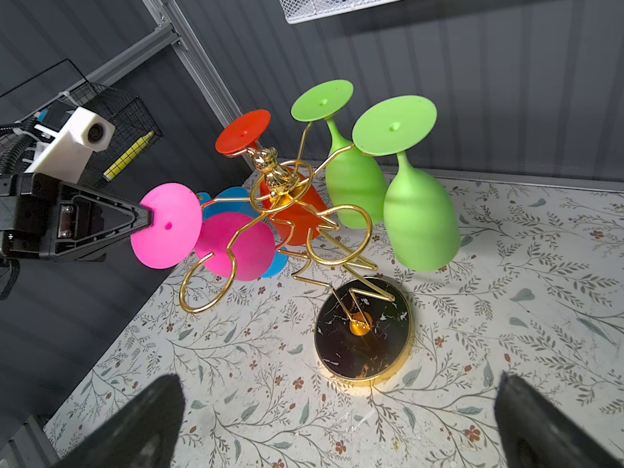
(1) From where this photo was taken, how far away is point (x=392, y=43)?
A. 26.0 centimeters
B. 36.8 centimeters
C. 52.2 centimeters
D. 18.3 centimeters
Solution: C
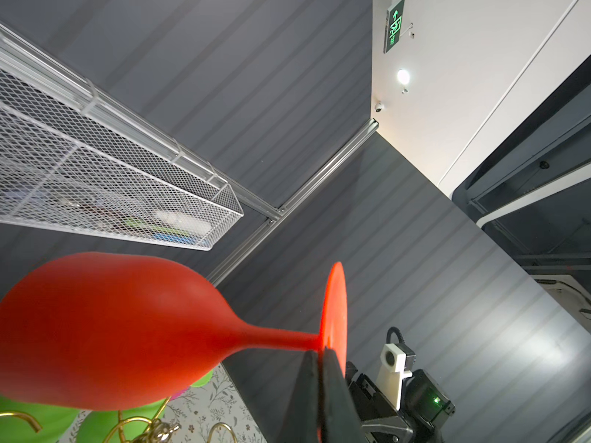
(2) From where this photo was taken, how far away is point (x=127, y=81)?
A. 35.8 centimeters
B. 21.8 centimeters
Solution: A
